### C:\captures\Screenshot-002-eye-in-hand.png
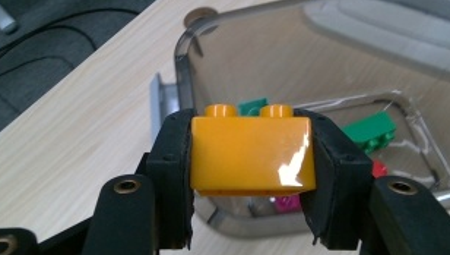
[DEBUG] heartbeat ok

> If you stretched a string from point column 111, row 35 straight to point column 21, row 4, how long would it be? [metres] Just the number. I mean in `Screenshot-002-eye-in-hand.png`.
0.59
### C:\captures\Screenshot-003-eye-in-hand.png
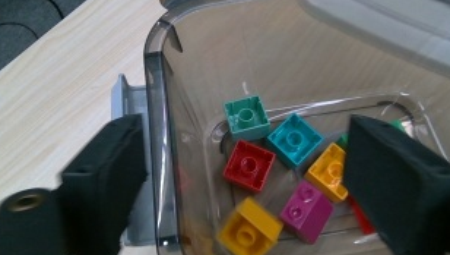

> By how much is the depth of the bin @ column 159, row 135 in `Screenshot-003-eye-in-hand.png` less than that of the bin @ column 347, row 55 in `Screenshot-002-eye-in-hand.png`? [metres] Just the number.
0.13
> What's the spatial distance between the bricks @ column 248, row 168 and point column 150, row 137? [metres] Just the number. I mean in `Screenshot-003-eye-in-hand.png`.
0.12
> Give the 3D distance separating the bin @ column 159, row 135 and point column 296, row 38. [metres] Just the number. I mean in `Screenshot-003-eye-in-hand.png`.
0.12
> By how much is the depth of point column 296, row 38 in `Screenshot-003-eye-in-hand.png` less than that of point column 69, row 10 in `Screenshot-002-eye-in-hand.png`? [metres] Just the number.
1.24
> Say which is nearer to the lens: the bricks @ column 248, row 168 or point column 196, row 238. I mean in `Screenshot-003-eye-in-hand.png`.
point column 196, row 238
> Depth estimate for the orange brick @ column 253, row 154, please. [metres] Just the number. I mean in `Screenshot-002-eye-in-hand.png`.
0.09
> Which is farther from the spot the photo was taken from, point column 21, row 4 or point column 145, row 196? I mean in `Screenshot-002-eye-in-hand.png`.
point column 21, row 4
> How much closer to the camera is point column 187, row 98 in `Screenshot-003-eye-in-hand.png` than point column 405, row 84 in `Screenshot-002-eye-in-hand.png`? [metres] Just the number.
0.12
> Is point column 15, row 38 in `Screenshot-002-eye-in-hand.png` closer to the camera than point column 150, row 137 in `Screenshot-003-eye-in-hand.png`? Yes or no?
No
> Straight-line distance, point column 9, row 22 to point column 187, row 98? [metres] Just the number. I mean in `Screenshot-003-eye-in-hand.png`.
1.31
